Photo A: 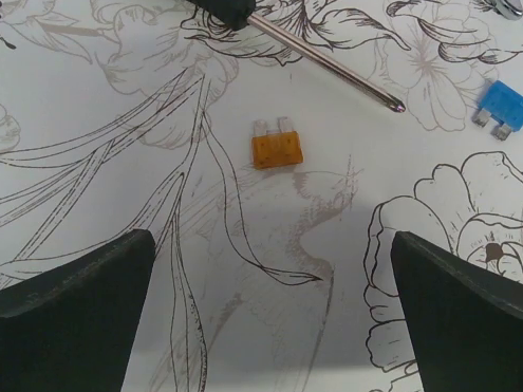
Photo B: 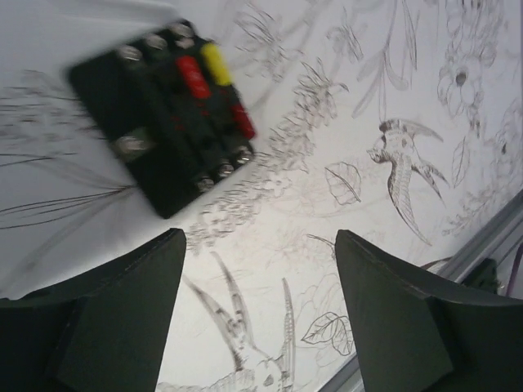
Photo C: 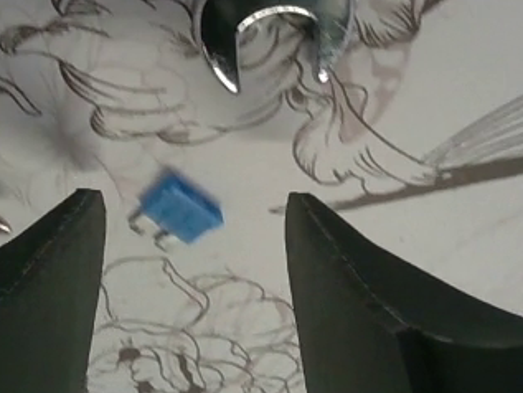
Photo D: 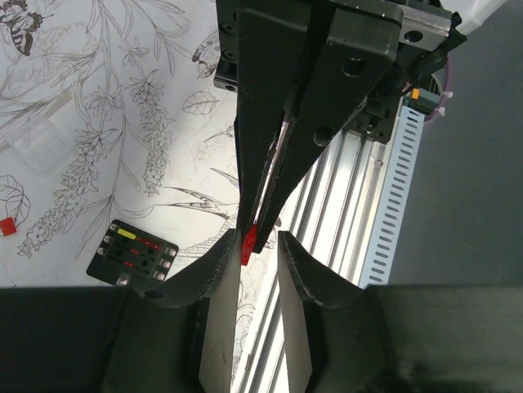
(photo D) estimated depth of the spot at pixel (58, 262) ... 366 millimeters.
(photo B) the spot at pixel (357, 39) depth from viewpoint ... 248 millimeters.
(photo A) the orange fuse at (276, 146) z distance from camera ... 161 millimeters.
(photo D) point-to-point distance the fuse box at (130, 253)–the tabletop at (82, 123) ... 178 millimeters.
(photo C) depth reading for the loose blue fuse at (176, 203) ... 164 millimeters.
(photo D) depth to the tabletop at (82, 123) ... 397 millimeters.
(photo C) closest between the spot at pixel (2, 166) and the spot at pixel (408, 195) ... The spot at pixel (2, 166).
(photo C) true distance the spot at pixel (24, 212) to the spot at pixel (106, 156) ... 27 millimeters.
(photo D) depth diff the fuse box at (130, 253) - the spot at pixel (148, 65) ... -62 millimeters.
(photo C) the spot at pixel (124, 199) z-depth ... 163 millimeters.
